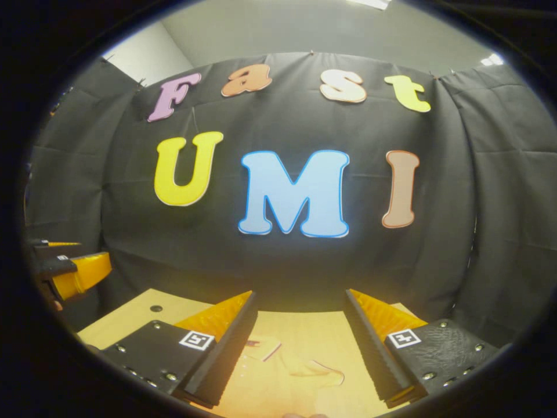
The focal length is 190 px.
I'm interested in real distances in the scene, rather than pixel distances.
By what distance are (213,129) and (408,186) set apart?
0.87m

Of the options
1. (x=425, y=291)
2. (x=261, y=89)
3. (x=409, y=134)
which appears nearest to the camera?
(x=425, y=291)

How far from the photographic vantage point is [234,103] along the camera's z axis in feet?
2.49

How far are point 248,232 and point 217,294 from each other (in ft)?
1.07

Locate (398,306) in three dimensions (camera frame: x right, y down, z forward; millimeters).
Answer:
(497, 475, 564)

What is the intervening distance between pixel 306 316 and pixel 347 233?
0.40 meters

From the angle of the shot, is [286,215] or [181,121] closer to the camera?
[286,215]

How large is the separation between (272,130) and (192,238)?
576mm

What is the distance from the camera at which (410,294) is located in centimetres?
58.0

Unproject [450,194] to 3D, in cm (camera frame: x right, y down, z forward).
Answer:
(76.5, -8.2, 56.8)

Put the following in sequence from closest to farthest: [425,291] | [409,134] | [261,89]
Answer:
[425,291]
[409,134]
[261,89]

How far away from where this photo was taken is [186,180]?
2.209ft

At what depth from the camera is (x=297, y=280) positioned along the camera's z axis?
2.018ft

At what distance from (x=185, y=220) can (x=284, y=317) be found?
0.56 metres

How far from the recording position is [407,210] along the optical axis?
1.939 ft

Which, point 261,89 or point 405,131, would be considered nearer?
point 405,131

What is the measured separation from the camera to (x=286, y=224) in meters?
0.60

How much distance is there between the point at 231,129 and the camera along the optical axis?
2.373 feet

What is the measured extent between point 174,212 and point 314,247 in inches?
21.38

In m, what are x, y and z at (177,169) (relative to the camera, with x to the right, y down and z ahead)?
(-0.424, -0.185, 0.683)

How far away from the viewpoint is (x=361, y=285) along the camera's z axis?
1.980 ft

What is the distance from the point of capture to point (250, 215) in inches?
24.26
